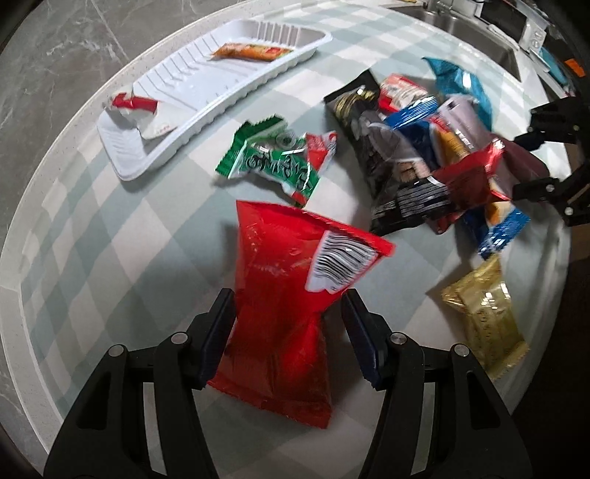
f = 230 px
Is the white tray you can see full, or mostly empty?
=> The white tray is mostly empty, with just a couple of wrapped items on it.
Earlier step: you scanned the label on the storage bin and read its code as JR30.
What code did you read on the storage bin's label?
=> It was JR30.
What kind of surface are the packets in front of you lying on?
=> They are lying on a table with a pale checked covering.
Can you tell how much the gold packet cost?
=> No, I can't tell its price from the photo.
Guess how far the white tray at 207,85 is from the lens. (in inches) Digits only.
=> 8.8
